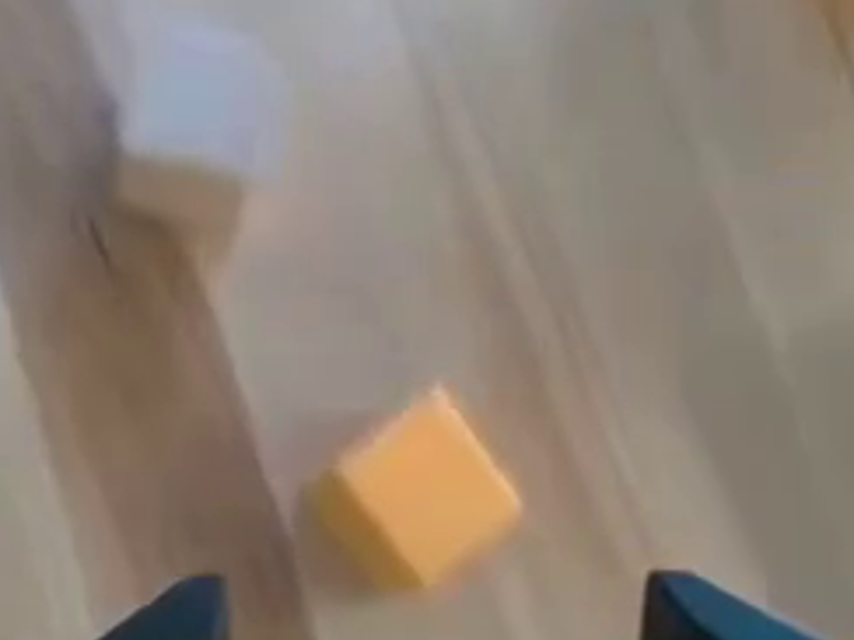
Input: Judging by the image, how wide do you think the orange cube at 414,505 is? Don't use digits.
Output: Thirty-seven millimetres.
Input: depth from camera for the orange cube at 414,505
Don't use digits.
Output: Two hundred twenty-nine millimetres.
